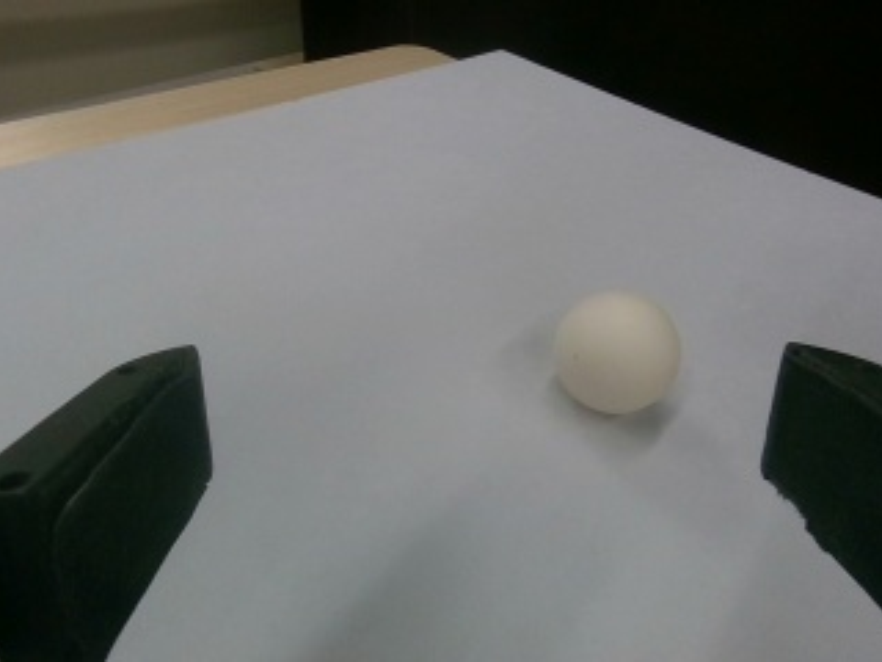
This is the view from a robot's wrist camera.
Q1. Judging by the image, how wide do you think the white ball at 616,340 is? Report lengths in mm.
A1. About 37 millimetres

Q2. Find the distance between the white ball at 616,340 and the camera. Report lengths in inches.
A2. About 7.1 inches

